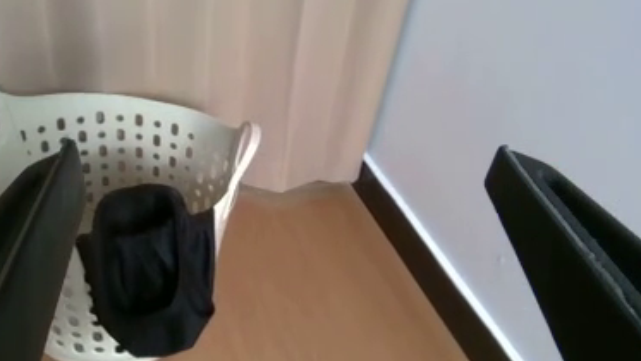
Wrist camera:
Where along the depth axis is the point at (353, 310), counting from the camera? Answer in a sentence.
The depth is 109.0 centimetres.
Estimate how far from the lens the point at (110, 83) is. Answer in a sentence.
It's roughly 97.8 centimetres from the lens.
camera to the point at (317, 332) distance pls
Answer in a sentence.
It's about 102.5 centimetres away.
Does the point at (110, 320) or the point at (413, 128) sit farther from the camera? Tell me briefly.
Farther: the point at (413, 128)
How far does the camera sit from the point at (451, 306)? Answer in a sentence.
I'd say 108.6 centimetres.
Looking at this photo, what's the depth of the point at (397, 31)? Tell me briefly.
115.4 centimetres.
